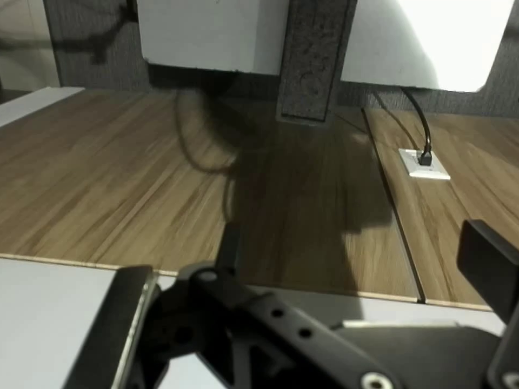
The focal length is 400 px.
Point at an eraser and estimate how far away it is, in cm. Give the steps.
Position in the image: (315, 59)
Endpoints: (282, 55), (342, 64)
Span in pixels = sqrt((342 - 282)**2 + (64 - 55)**2) = 61 px
Real span ~ 5.0 cm
Distance from the camera = focal length * real span / span in pixels = 400 * 5.0 / 61 = 32.8 cm
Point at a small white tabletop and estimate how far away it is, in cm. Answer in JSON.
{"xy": [213, 38], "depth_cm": 34.4}
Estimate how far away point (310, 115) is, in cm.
34.5
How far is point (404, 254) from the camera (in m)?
0.590
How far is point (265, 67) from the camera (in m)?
0.347
